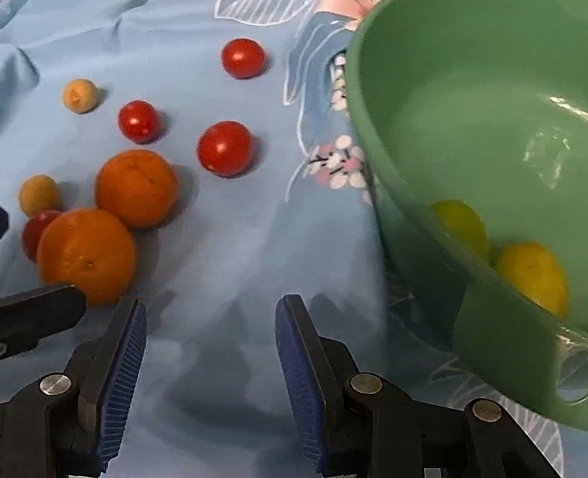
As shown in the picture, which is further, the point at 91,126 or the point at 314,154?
the point at 91,126

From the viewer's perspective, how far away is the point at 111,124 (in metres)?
0.25

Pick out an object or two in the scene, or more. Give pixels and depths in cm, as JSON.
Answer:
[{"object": "green bowl", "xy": [552, 169], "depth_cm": 19.3}]

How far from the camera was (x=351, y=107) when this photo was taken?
0.419ft

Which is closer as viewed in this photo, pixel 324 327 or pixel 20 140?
pixel 324 327

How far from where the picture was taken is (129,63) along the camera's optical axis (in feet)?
0.94

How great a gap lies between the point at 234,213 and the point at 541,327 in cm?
15.2

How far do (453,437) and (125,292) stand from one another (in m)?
0.16

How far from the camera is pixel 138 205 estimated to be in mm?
180

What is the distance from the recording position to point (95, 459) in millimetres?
62

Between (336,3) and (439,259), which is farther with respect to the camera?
(336,3)

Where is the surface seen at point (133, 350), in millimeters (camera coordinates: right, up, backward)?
(-40, -30, -99)

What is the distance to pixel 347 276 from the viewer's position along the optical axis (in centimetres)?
14.6

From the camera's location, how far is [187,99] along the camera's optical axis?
256mm

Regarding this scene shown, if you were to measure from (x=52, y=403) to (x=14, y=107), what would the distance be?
1.021 feet

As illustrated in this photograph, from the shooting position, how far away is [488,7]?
0.597 ft

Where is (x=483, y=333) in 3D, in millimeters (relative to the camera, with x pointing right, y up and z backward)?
(45, -23, -89)

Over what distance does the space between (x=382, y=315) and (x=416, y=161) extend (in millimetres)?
92
